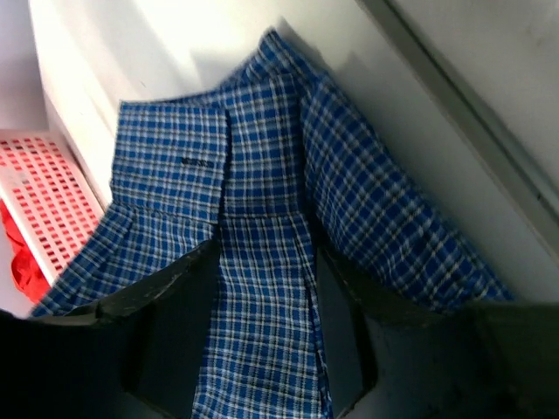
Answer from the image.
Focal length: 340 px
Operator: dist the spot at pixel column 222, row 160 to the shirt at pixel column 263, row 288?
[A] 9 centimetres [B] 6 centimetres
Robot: [B]
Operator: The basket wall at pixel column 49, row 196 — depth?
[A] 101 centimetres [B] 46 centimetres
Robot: [B]
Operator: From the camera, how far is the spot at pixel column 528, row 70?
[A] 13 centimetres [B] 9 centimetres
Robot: [B]
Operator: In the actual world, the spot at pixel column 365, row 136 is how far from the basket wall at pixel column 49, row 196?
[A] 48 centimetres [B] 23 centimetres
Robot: [A]
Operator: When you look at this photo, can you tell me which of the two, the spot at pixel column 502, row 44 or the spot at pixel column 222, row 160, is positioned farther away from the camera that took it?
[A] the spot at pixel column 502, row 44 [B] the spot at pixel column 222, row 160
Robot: [B]
